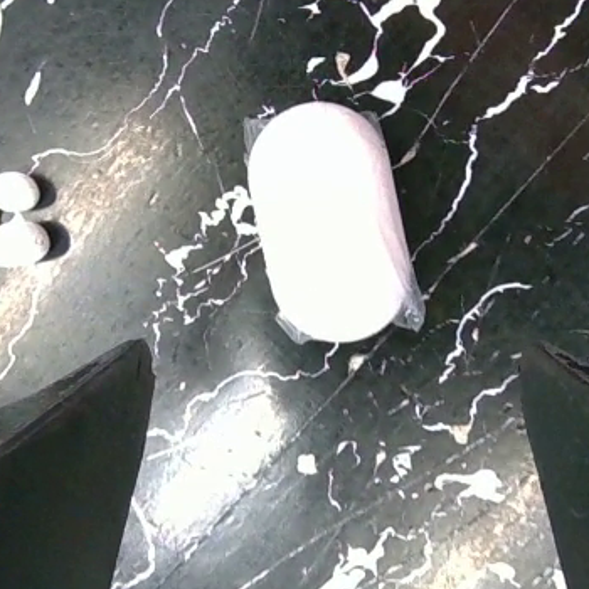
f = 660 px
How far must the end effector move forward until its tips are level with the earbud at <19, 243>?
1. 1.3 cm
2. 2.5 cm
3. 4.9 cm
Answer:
3.
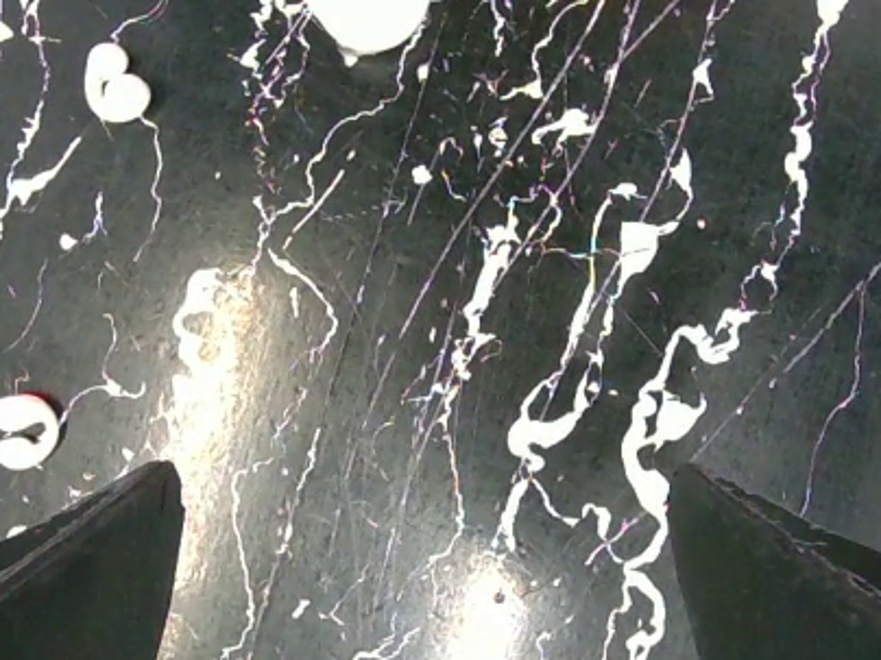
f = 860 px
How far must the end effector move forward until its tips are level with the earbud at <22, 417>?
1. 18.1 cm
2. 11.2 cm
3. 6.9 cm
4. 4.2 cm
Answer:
2.
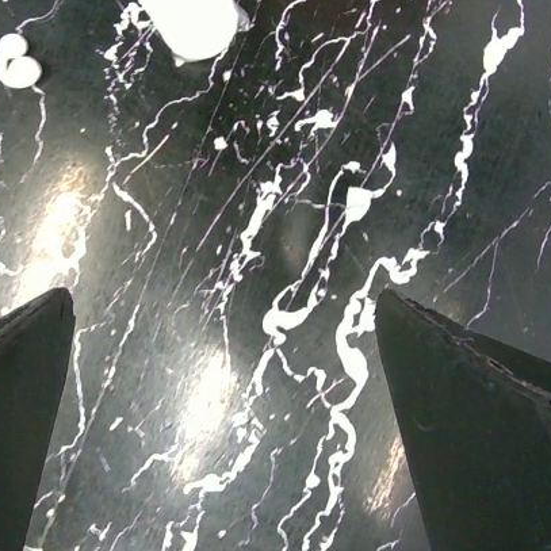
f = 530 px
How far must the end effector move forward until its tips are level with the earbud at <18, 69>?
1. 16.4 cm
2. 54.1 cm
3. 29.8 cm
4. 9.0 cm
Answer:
1.
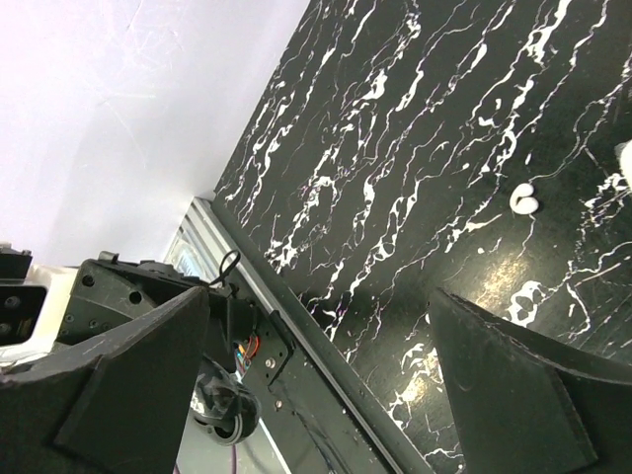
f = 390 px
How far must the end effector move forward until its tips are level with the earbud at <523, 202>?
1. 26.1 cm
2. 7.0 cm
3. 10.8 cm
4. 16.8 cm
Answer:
4.
